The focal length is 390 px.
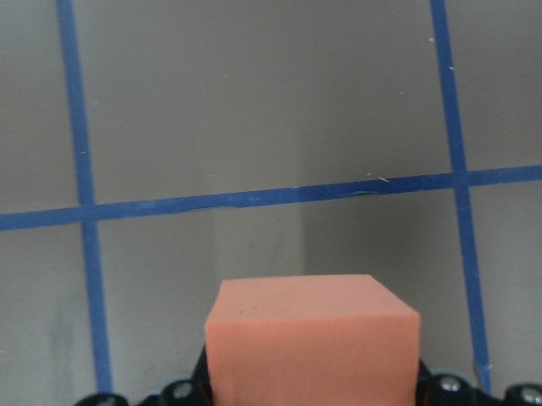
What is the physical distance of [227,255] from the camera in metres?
0.245

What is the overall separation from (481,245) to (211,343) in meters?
0.208

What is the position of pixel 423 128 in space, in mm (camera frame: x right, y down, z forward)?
(97, -48, 251)

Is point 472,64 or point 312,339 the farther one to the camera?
point 472,64

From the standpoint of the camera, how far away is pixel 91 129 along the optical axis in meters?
0.243

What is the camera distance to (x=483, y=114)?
25.3 centimetres

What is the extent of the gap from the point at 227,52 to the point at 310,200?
106 millimetres

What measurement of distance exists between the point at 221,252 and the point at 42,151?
0.414ft

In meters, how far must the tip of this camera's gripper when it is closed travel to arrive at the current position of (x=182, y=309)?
0.107

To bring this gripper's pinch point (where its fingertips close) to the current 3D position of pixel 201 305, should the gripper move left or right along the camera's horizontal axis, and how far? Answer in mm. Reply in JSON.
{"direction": "left", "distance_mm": 56}

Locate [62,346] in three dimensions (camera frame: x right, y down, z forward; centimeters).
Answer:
(-12.9, 8.7, 24.0)

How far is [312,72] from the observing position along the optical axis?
24.9 cm

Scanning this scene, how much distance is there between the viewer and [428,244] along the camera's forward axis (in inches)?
9.84

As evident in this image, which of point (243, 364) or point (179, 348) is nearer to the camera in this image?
point (243, 364)

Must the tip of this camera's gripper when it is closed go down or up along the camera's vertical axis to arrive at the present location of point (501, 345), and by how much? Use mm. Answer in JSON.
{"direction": "down", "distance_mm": 33}

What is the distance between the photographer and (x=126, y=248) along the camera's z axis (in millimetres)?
242

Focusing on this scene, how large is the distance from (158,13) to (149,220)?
129mm

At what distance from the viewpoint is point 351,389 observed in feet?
0.360

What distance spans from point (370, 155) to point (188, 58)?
5.10 inches

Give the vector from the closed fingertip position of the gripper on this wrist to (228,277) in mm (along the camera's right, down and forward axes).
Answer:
(-40, -13, 84)

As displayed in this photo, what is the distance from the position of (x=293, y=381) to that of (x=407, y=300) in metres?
0.162

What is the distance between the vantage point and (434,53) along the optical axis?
0.252 metres

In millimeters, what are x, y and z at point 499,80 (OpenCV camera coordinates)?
(147, -80, 254)

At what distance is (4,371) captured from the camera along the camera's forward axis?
0.238 meters
